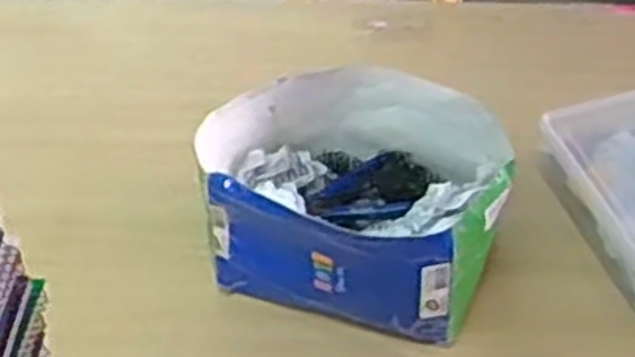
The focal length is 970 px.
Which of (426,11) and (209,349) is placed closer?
(209,349)

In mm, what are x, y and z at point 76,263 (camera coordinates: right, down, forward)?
(-225, 80, 915)

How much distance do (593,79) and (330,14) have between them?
1.149 feet

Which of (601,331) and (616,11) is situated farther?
(616,11)

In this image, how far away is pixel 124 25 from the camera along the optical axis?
47.41 inches

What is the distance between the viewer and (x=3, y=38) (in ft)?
4.010

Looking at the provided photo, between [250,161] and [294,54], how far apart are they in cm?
31.2

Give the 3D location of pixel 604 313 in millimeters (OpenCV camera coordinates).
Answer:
(271, 127, 902)

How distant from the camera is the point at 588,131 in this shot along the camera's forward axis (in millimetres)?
1013

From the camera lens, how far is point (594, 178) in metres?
0.938

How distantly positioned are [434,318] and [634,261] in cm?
20.2

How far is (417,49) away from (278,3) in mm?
191

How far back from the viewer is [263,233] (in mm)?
824

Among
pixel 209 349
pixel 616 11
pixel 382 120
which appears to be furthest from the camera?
pixel 616 11

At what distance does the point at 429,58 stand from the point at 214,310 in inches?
20.76

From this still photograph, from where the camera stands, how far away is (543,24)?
1237 millimetres

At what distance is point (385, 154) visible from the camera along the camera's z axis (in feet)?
3.116

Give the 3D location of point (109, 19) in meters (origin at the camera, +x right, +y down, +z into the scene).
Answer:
(-0.253, -0.193, 1.208)

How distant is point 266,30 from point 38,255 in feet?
1.376

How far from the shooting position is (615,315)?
2.955 ft

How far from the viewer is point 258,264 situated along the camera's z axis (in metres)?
0.861

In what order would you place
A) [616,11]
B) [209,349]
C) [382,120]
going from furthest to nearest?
[616,11] > [382,120] > [209,349]

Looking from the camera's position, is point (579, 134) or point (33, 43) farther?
point (33, 43)
